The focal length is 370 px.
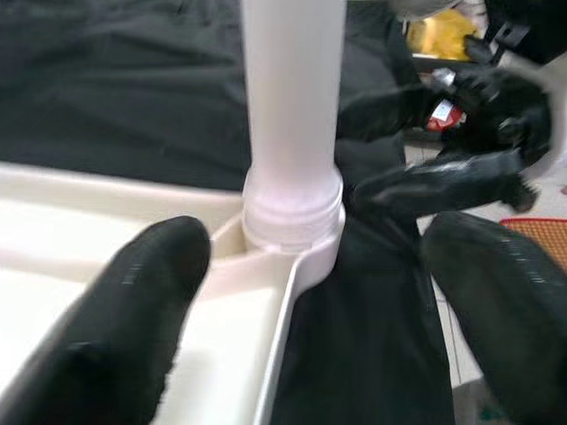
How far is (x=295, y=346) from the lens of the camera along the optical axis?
16.7 cm

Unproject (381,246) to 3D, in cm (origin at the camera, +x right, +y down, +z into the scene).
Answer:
(5.4, 1.9, 20.3)

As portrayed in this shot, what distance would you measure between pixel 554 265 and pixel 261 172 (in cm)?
12.0

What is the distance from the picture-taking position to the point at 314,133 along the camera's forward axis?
0.501 ft

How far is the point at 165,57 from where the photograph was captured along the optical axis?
1.202ft

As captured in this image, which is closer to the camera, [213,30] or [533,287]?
[533,287]

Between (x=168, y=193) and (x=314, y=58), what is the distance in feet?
0.376

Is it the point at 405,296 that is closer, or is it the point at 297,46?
the point at 297,46

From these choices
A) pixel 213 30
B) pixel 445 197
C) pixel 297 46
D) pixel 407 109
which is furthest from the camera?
pixel 213 30

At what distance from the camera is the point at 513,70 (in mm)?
184

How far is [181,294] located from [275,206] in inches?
3.65

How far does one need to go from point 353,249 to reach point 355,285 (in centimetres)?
2.4

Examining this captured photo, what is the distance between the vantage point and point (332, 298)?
0.183 meters

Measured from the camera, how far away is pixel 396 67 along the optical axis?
37.0cm

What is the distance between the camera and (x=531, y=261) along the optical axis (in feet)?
0.220

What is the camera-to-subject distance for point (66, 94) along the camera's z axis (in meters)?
0.309

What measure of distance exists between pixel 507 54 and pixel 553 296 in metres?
0.170

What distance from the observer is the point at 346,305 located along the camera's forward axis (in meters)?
0.180

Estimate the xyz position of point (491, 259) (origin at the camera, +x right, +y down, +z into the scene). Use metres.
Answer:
(0.042, 0.009, 0.074)

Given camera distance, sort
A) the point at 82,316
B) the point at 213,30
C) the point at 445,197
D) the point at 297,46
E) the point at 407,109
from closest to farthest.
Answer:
the point at 82,316
the point at 297,46
the point at 445,197
the point at 407,109
the point at 213,30

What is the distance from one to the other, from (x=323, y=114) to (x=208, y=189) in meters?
0.098

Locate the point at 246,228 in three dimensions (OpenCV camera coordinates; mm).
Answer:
(-18, 8, 184)

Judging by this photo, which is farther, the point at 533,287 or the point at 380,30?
the point at 380,30
